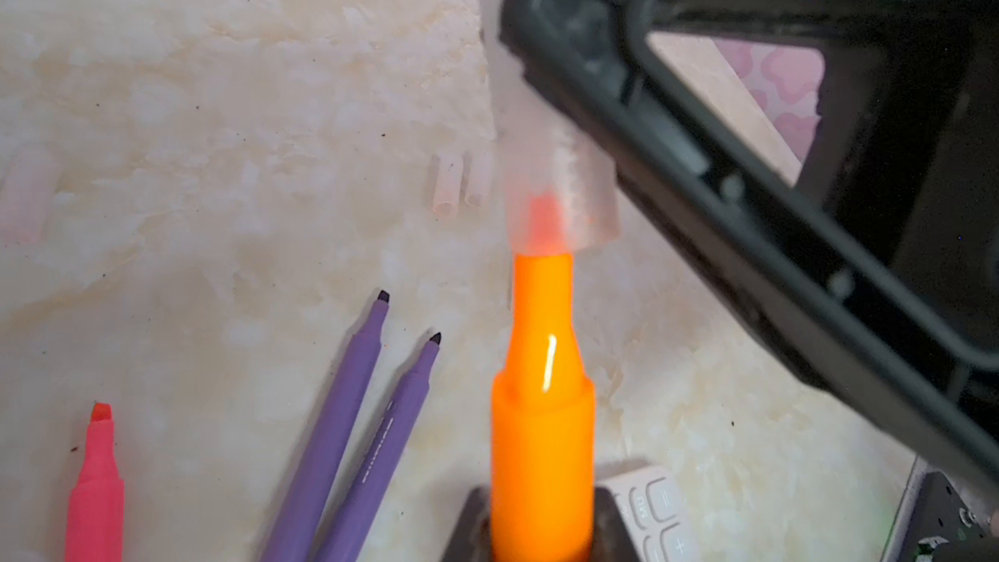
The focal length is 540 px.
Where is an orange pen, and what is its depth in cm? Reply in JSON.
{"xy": [549, 383], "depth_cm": 6.9}
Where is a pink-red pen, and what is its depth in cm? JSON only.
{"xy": [95, 513], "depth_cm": 18.0}
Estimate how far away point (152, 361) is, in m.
0.218
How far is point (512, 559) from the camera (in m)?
0.068
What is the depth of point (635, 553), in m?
0.068
